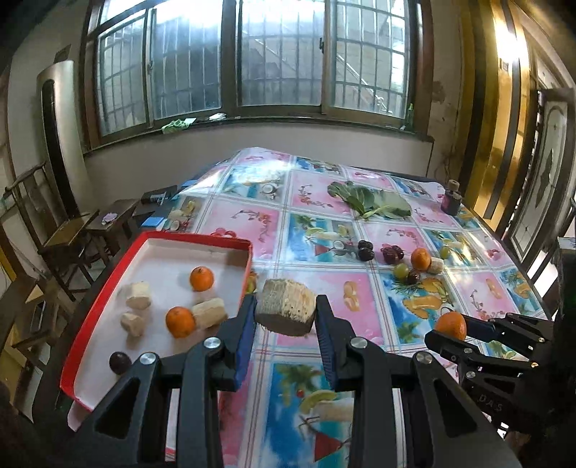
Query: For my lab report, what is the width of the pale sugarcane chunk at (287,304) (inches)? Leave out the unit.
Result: 1.1
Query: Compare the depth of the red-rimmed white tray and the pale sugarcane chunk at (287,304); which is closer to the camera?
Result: pale sugarcane chunk
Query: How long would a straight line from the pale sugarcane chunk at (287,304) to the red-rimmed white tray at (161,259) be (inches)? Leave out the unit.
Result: 11.8
